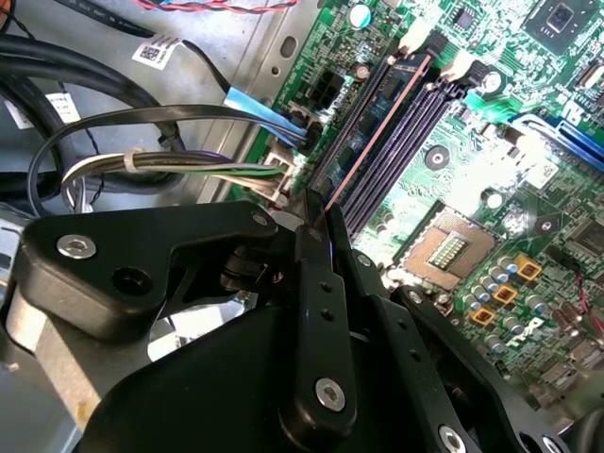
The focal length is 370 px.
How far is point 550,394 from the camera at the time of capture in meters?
0.248

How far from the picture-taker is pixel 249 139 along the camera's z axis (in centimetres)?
18.1

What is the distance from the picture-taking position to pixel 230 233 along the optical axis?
0.098m

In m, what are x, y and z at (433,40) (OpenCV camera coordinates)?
(0.049, -0.069, 0.138)

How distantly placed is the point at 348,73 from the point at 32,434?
203 mm

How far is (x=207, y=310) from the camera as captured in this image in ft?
0.601

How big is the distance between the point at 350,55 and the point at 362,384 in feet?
0.435

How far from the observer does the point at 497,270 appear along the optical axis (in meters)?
0.206

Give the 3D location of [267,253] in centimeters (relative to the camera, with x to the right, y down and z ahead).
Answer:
(-1.0, 0.8, 10.9)

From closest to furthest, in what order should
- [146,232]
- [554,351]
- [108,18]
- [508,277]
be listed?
1. [146,232]
2. [108,18]
3. [508,277]
4. [554,351]

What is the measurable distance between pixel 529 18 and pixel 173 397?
0.187 meters

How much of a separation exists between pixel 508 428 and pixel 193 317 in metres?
0.143

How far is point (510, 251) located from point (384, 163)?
9.3 centimetres

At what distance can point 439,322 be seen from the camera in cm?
10.8

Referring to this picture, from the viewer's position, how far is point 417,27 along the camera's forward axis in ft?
0.460

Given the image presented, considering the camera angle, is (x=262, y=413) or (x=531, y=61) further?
(x=531, y=61)

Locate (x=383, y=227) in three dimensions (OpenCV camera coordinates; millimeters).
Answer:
(43, 1, 195)

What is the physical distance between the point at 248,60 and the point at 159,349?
148 mm

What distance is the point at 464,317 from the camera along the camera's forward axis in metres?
0.225

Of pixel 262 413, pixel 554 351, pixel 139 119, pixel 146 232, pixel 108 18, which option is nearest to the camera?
pixel 262 413

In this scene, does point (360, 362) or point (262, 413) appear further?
point (360, 362)

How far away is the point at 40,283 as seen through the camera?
65mm

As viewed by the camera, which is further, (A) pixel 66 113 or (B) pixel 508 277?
(B) pixel 508 277
